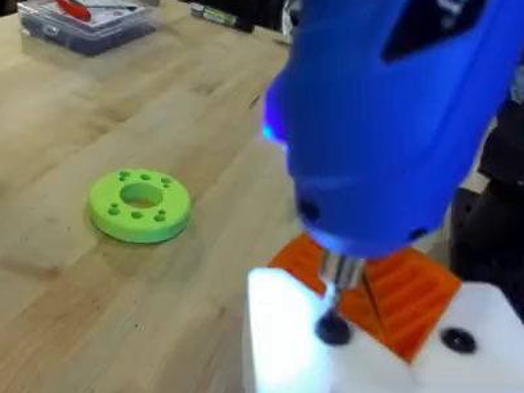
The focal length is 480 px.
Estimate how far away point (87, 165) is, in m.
0.48
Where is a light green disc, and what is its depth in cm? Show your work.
Pixel: (140, 202)
Edge pixels: (88, 197), (189, 214)
Span in the image = sqrt((189 - 88)^2 + (214 - 197)^2) = 102 px
True span ≈ 8.7 cm
Depth = focal length * true span / span in the image = 480 * 8.7 / 102 = 40.9 cm
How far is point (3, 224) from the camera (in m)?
0.40
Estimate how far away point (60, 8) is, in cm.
70.3
